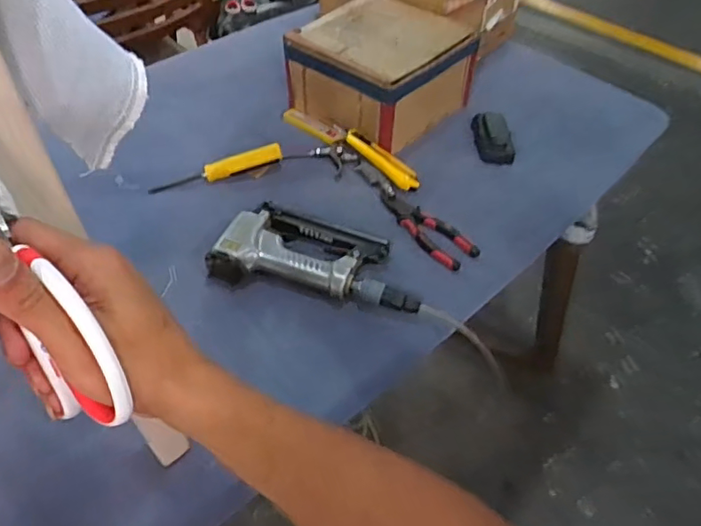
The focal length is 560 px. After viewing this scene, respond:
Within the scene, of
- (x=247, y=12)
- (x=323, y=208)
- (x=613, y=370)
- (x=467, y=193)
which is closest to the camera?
(x=323, y=208)

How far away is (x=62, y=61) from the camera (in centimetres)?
31.6

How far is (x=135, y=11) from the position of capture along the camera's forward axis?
150.2 cm

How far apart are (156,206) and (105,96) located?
460 millimetres

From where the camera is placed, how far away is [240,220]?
0.717 metres

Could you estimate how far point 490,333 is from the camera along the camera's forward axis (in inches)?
65.98

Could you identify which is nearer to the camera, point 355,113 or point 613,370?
point 355,113

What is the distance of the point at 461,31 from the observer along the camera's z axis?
87.5 centimetres

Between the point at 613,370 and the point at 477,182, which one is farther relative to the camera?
the point at 613,370

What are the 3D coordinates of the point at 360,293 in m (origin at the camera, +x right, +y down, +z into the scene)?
(0.011, 0.036, 0.665)

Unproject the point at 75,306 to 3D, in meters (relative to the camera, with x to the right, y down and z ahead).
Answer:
(-0.123, 0.020, 0.246)

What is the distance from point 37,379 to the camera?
0.283m

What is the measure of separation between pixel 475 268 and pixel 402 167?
185 millimetres

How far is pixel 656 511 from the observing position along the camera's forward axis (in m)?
1.272

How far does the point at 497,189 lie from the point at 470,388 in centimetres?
76.6

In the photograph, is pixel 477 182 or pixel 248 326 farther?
pixel 477 182

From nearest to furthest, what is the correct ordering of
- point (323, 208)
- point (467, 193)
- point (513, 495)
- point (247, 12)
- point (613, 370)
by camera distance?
point (323, 208), point (467, 193), point (513, 495), point (613, 370), point (247, 12)

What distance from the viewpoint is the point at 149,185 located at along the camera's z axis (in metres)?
0.812

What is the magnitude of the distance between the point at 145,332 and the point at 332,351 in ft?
1.272

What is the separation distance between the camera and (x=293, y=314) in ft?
2.167

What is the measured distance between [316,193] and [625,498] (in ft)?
3.324

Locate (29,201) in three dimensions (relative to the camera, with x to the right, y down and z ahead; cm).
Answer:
(-19.6, -3.8, 33.4)

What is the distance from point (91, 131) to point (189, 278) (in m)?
0.341
